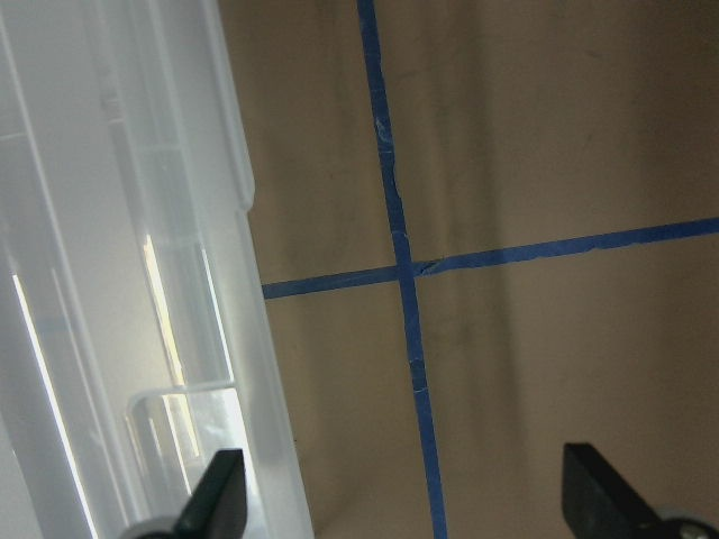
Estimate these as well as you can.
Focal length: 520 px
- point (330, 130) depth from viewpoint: 32.2 centimeters
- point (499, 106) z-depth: 31.8 centimeters
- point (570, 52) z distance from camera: 31.0 centimeters
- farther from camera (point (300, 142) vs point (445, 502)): point (445, 502)
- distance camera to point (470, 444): 36.6 centimeters
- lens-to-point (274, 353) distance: 35.0 centimeters
